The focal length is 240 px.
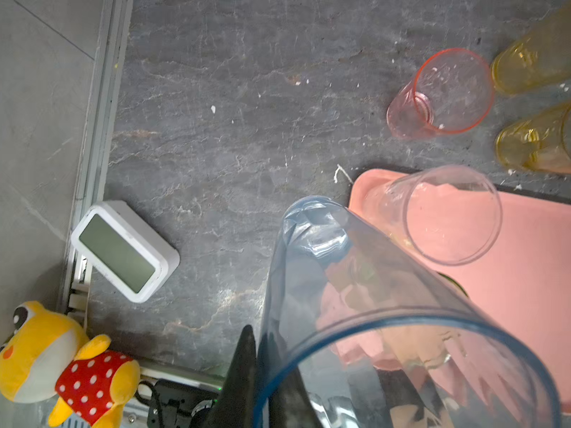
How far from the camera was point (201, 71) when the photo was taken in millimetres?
341

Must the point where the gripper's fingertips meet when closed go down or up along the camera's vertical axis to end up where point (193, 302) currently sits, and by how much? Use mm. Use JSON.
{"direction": "down", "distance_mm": 81}

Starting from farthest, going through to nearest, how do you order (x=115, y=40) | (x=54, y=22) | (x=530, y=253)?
(x=530, y=253) → (x=115, y=40) → (x=54, y=22)

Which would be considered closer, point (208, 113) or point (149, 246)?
point (149, 246)

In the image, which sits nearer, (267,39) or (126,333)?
(267,39)

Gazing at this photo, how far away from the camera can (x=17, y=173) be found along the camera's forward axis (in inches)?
11.58

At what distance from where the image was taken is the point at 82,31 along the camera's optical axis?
1.123 ft

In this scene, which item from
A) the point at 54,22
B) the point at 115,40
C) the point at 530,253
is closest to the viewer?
the point at 54,22

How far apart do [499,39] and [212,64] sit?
0.409 metres

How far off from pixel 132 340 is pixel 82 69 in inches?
16.53

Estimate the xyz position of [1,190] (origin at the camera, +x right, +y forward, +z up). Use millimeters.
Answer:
(-371, 279, 28)

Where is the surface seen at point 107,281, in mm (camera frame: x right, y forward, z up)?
(-282, 359, -99)

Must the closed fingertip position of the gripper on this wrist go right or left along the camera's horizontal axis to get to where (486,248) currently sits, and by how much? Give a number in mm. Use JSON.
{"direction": "right", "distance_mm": 183}

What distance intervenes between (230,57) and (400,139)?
272mm

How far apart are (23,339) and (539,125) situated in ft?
2.239

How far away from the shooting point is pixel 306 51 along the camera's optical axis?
345 mm

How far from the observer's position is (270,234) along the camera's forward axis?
362 millimetres

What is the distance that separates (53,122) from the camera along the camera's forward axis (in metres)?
0.328

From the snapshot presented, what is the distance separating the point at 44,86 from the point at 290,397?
1.538 ft

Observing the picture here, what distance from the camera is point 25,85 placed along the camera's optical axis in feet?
0.915

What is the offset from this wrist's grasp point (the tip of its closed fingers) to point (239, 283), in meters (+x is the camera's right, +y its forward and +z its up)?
(-0.063, 0.270, -0.051)

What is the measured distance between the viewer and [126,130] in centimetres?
34.3

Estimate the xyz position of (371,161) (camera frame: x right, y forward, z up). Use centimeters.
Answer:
(12.3, 36.0, 7.2)

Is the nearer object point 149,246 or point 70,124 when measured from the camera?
point 149,246

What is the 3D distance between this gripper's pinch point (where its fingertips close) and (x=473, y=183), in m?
0.237

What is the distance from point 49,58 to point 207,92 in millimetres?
225

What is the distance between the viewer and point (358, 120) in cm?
35.5
